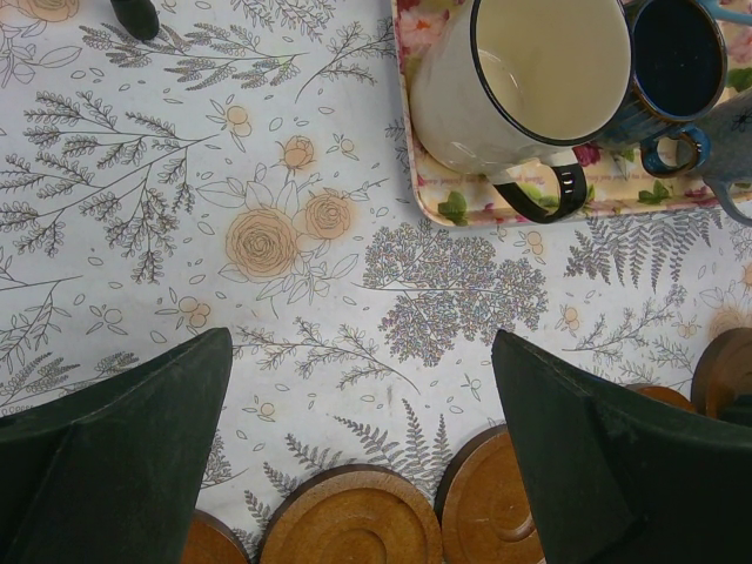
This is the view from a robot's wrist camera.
The reddish-brown coaster seen at 356,514 stays where it is. Does the shiny black curved handle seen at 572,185 need to be moved left or right to reach it?
(A) right
(B) left
(B) left
Direction to move the rectangular floral tray seen at 452,199 so it's aligned with the gripper (right/left, image frame)?
(A) right
(B) left
(B) left
Does a forward translation of 6.1 cm leave the gripper's fingertips short of the point level with the rectangular floral tray seen at 452,199?
(A) No
(B) Yes
(B) Yes
Does the gripper overshoot the shiny black curved handle with its fingertips when it advances 20 cm in its pointing direction?
(A) No
(B) Yes
(B) Yes
